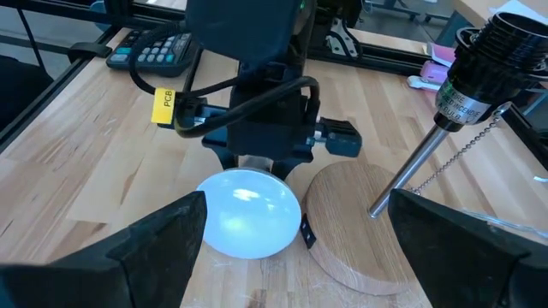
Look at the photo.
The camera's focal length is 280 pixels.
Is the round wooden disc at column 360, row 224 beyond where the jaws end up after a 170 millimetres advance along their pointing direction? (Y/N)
N
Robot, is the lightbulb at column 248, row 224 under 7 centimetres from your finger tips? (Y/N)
N
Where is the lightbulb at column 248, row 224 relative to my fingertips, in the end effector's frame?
It's 30 millimetres left, 73 millimetres down and 87 millimetres forward in the gripper's frame.
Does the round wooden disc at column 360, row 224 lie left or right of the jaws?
Right for the round wooden disc at column 360, row 224.
